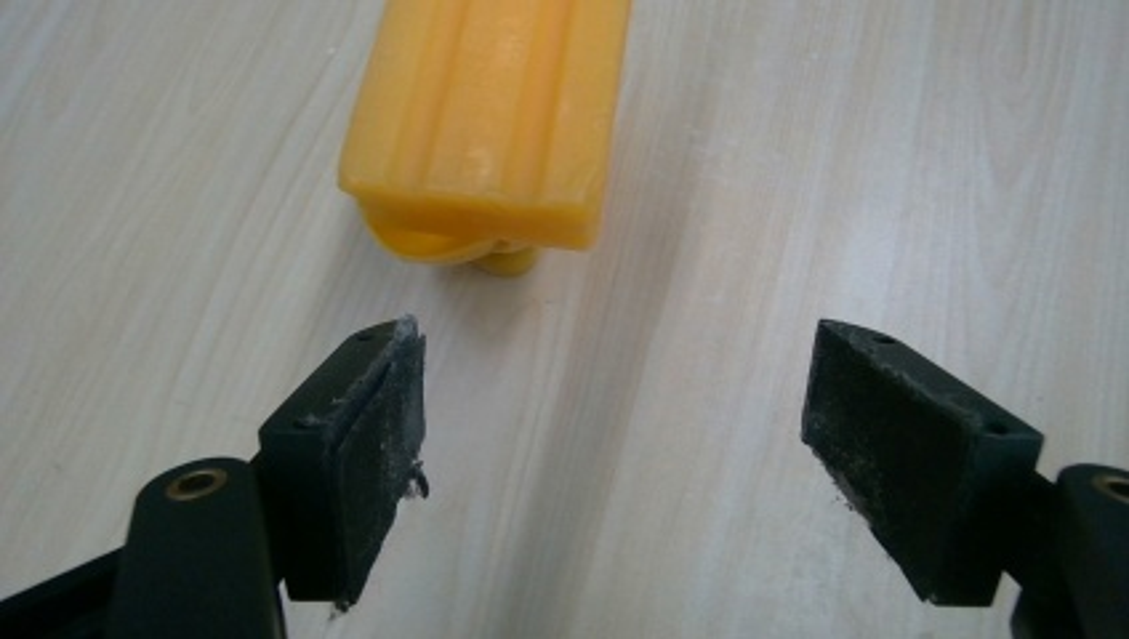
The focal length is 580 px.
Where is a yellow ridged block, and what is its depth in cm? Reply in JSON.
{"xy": [475, 153], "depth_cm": 15.1}
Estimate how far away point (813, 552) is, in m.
0.198
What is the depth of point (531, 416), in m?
0.217
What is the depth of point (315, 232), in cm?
24.6
